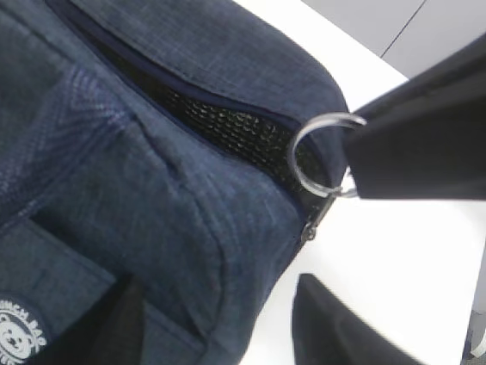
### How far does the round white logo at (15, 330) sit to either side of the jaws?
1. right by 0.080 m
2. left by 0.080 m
2

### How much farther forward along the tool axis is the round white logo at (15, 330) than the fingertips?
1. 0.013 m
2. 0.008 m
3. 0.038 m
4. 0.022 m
3

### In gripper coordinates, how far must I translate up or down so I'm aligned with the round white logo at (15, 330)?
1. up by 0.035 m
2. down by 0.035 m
2

